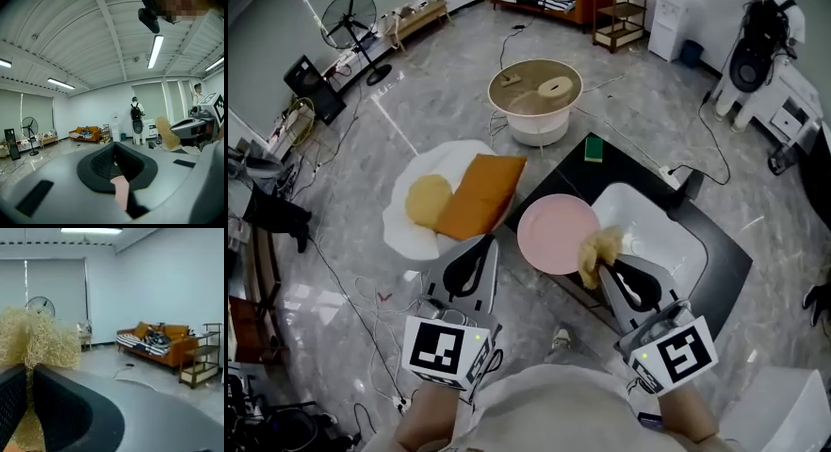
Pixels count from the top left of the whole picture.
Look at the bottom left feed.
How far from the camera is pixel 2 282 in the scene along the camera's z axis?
115.22 inches

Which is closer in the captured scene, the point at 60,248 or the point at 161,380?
the point at 161,380

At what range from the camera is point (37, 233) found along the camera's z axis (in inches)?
99.36

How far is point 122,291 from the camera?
14.387ft

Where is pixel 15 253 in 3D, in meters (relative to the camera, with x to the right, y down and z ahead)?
(-2.181, -2.002, 2.825)

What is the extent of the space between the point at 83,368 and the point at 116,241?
3.250m

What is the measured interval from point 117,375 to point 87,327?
5.533ft

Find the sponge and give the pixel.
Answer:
(29, 337)

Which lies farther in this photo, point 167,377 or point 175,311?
point 175,311

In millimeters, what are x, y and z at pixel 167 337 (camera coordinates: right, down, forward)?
(978, -18, 3055)

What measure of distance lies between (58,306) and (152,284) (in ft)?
7.413

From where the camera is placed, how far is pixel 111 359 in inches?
135.83

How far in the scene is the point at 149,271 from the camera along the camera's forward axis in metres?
3.487

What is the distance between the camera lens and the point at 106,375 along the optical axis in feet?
8.926

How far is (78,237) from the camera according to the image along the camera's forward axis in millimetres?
3158

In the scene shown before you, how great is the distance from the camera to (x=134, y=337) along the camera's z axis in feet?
11.976

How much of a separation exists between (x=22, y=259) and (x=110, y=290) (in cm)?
247.2

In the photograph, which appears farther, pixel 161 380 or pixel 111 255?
pixel 111 255
